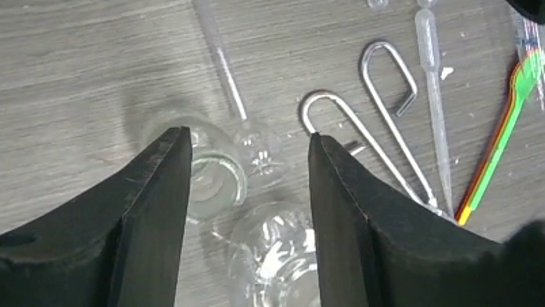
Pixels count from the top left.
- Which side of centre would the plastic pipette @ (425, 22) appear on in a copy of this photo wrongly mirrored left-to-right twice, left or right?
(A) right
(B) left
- (A) right
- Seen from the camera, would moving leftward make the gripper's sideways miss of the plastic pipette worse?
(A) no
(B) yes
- (B) yes
